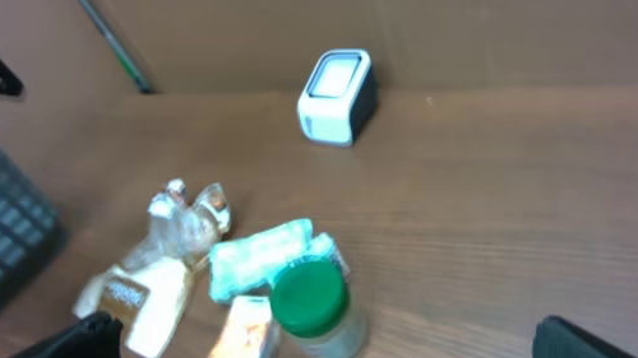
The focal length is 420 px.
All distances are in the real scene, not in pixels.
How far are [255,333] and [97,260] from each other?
335mm

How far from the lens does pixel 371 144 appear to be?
589mm

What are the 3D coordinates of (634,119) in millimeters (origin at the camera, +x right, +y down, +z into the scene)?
(367, -70, 462)

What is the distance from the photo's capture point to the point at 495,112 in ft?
1.81

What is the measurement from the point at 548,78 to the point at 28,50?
1005mm

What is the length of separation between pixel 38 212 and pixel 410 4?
612mm

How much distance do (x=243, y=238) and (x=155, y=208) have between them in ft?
0.41

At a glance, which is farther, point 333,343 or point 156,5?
point 156,5

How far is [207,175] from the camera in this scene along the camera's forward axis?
2.212 ft

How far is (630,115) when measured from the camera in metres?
0.47

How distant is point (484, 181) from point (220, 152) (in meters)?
0.43

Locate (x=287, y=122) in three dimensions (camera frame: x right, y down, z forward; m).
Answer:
(-0.052, -0.095, 0.710)

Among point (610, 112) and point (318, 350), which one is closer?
point (318, 350)

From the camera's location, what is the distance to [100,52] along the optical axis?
103.1 centimetres

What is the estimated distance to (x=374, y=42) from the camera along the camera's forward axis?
64.1 cm

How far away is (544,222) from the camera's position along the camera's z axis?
1.329ft

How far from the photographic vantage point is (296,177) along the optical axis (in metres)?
0.59

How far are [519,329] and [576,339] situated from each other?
30.3 centimetres

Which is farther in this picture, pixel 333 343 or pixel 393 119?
pixel 393 119

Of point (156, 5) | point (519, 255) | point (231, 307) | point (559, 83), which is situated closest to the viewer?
point (519, 255)

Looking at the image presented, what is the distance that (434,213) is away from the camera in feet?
1.51

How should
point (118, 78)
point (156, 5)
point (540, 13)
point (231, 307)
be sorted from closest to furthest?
point (231, 307), point (540, 13), point (156, 5), point (118, 78)

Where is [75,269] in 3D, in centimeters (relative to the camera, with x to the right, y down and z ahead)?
(-34.8, 13.0, 60.4)
